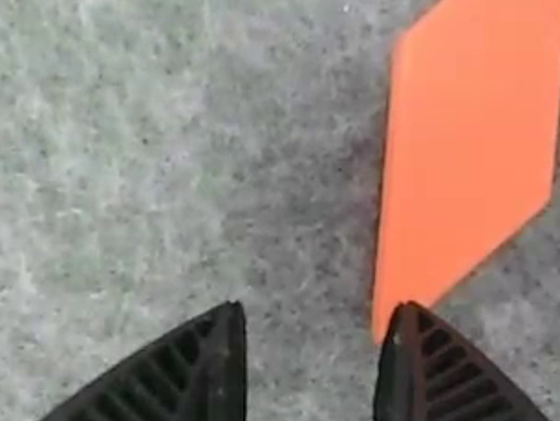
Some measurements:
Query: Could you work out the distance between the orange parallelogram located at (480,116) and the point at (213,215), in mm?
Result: 45 millimetres
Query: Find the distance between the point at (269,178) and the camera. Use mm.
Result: 134 millimetres
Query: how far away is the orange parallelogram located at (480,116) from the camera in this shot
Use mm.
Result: 126 millimetres
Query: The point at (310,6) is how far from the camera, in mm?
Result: 130 millimetres
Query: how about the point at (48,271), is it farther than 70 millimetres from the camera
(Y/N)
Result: Y
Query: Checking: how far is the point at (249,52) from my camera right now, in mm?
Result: 131 millimetres
